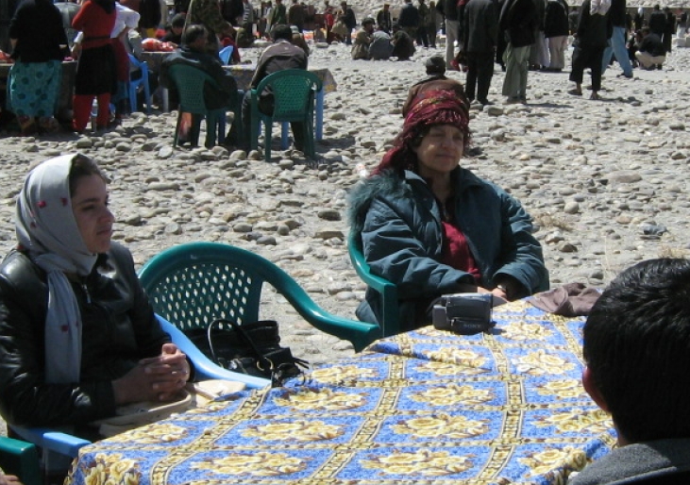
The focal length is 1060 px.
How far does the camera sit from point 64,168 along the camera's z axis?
3276 millimetres

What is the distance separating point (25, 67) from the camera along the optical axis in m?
11.8

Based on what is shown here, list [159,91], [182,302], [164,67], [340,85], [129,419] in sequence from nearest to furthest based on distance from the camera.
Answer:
[129,419], [182,302], [164,67], [159,91], [340,85]

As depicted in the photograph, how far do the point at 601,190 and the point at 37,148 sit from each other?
5.88 m

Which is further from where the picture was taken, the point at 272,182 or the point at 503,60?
the point at 503,60

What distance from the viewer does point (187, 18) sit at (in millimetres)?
14599

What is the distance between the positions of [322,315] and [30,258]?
1314 mm

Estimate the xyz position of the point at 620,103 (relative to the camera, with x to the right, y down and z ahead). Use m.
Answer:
(3.92, -1.98, 14.84)

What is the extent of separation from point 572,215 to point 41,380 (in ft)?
18.2

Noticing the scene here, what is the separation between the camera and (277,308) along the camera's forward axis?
615 cm

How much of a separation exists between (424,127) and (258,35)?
30.0 metres

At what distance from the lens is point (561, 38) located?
63.6ft

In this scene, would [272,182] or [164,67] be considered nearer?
[272,182]

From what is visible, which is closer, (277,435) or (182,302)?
(277,435)

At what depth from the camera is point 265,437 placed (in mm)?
2528

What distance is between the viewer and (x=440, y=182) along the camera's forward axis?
4.44 m

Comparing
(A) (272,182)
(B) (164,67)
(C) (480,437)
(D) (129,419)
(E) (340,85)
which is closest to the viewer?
(C) (480,437)

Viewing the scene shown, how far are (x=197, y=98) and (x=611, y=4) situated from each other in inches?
344

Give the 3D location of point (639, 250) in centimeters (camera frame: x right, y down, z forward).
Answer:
(200, 5, 707)

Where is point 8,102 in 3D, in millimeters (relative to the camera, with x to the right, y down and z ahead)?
(-3750, -1568, 12085)

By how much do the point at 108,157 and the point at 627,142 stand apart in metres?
5.50

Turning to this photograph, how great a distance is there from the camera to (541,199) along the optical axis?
856 cm

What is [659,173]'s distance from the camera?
957 cm
